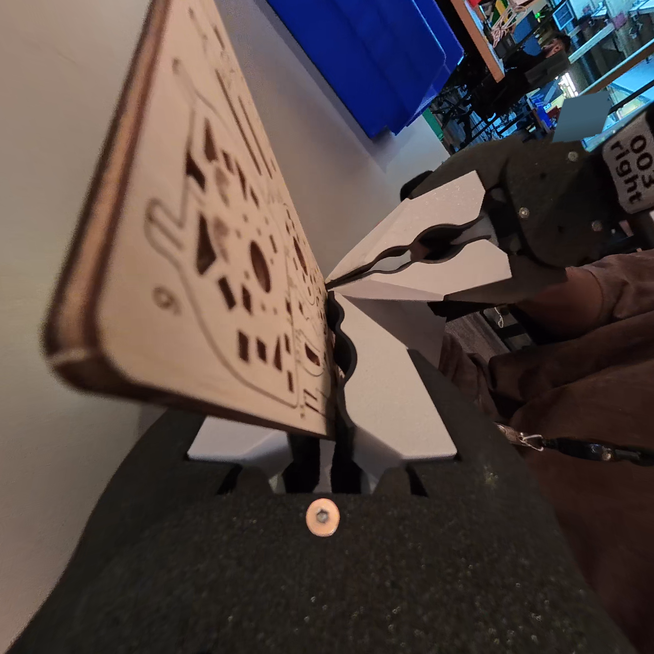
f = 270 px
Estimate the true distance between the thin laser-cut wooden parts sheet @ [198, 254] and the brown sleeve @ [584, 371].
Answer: Approx. 38.3 centimeters
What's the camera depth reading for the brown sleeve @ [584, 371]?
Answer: Approx. 28.7 centimeters
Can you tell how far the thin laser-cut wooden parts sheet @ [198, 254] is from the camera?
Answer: Approx. 4.3 centimeters
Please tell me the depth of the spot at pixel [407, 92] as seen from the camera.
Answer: Approx. 29.4 centimeters
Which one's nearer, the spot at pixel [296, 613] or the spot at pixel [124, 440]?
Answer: The spot at pixel [296, 613]
